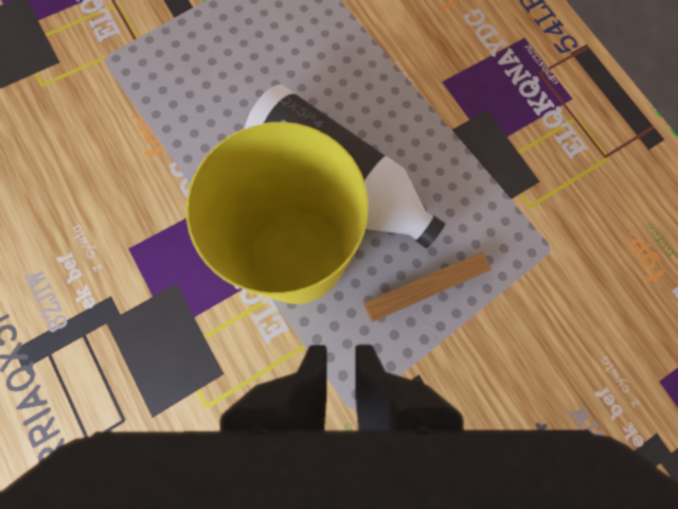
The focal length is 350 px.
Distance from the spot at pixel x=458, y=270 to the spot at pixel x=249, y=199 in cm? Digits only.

20.7

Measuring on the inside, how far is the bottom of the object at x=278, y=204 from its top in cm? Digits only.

15.5

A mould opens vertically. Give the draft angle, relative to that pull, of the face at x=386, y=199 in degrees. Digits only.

57

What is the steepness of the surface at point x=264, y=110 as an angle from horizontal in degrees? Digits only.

15

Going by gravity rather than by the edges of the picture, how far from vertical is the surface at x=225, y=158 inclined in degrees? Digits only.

1

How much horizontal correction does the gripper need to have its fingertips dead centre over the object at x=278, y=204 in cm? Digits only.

9.1

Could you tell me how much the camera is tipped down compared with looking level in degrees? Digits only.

78

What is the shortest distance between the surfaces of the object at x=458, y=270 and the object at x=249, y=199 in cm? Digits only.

3.3

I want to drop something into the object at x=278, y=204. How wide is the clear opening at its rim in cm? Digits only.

10.0

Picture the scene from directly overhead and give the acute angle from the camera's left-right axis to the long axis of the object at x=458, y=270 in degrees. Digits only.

23

